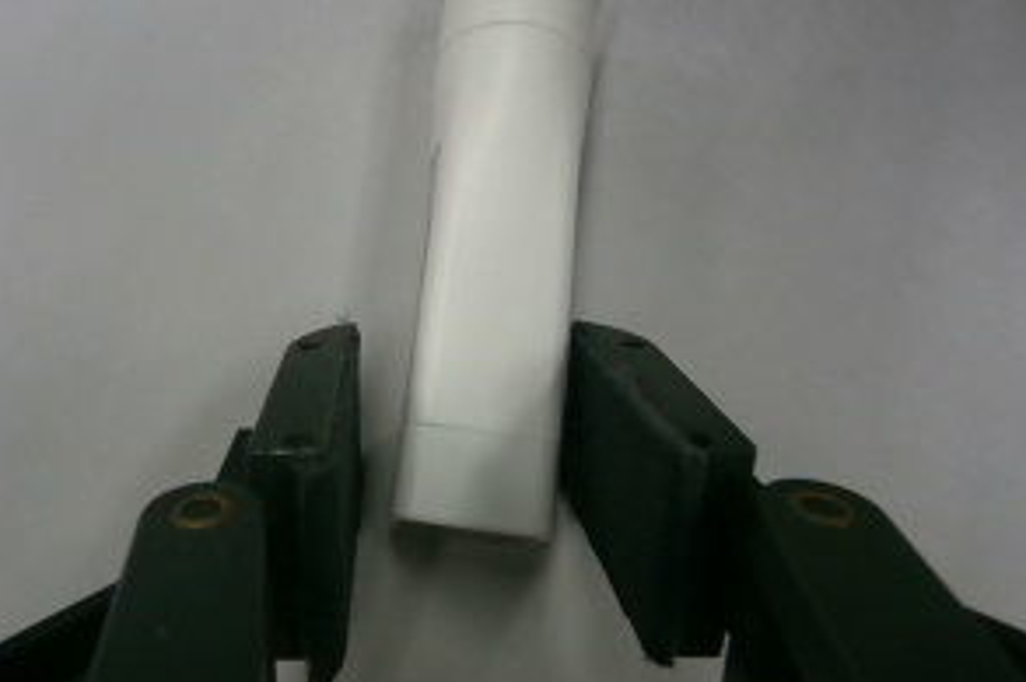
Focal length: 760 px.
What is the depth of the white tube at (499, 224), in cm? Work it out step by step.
Physical span ≈ 2.0 cm
Edge pixels: (432, 218), (574, 232)
Span in the image = sqrt((574 - 432)^2 + (232 - 218)^2) = 143 px
Distance from the camera = focal length * physical span / span in the image = 760 * 2.0 / 143 = 10.6 cm
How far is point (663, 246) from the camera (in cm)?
12.7
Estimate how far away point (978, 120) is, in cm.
13.8
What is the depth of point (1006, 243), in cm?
12.9
